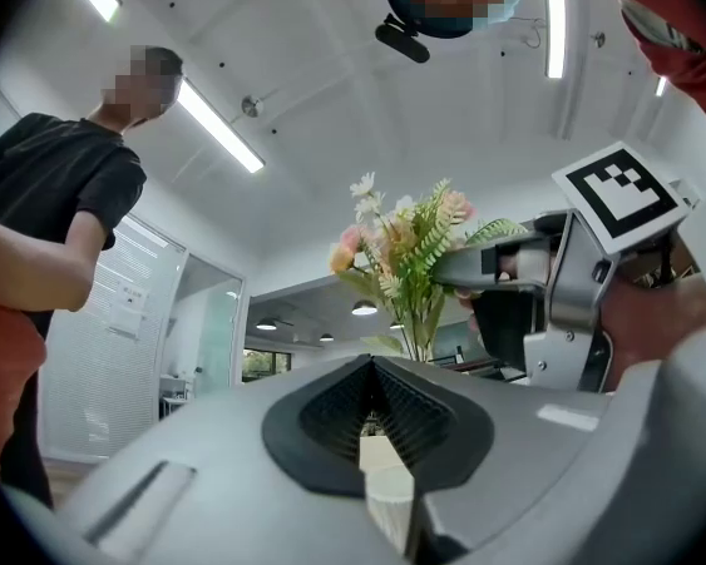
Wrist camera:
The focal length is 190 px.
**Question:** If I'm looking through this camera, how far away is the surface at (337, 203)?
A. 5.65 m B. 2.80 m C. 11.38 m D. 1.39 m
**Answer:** B. 2.80 m

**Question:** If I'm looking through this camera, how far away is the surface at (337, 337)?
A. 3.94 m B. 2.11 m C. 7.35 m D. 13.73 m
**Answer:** C. 7.35 m

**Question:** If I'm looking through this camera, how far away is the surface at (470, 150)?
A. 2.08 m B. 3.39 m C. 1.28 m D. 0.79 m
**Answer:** A. 2.08 m

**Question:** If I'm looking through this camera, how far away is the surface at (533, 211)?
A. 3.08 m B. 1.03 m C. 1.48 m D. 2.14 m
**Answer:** C. 1.48 m

